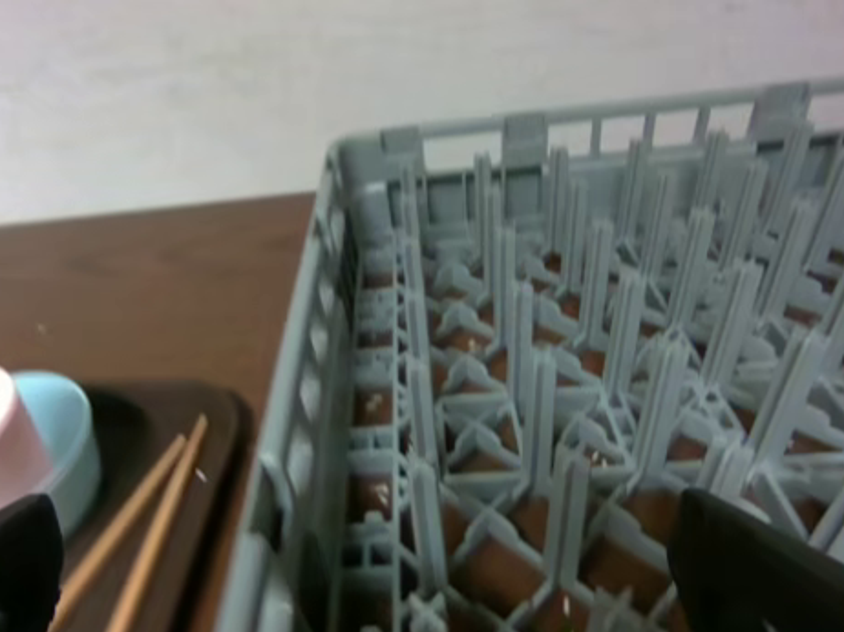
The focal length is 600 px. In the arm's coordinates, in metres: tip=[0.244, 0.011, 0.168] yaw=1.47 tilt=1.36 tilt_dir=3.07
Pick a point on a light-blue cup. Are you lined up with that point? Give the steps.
Light-blue cup: pixel (55, 400)
Going straight down, the gripper lands: below the image
Error right in the image ~ -0.205 m
Error up in the image ~ 0.192 m
Image right, in the arm's axes = (cos(yaw), sin(yaw)) = (cos(1.47), sin(1.47)) = (0.101, 0.995)
Image up, in the arm's axes = (-sin(yaw), cos(yaw)) = (-0.995, 0.101)
Move = error right * image right + error up * image up = -0.205 * (0.101, 0.995) + 0.192 * (-0.995, 0.101) = (-0.212, -0.185) m
Goal = tip + move = (0.244, 0.011) + (-0.212, -0.185) = (0.032, -0.174) m
Distance to move = sqrt((-0.212)**2 + (-0.185)**2) = 0.281 m
Lined up (within 0.02 m)? 0.281 >= 0.02, so no
